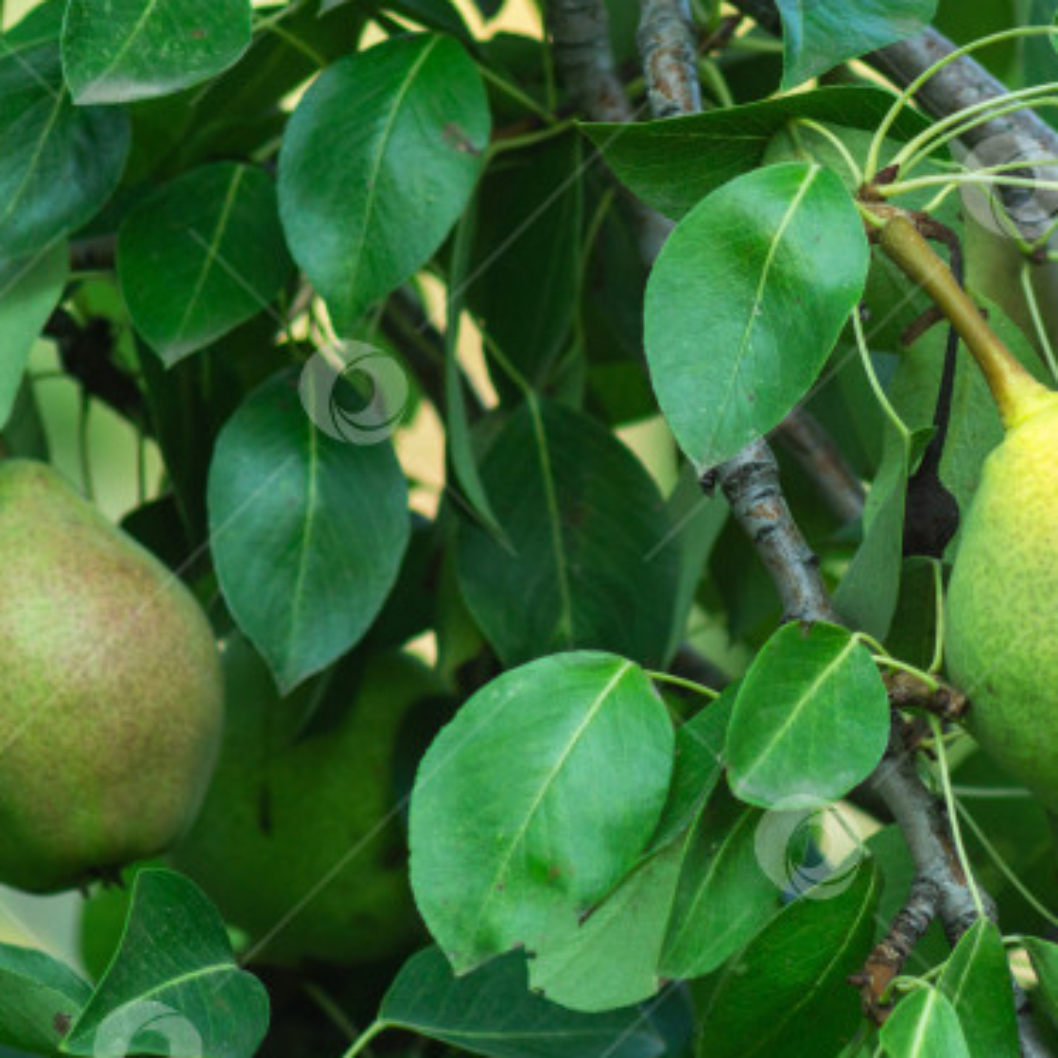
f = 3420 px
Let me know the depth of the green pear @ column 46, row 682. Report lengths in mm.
677 millimetres
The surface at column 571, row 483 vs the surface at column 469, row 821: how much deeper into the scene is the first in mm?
193 millimetres
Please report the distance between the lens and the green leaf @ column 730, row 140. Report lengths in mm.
592 millimetres
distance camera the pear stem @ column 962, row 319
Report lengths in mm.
590 millimetres
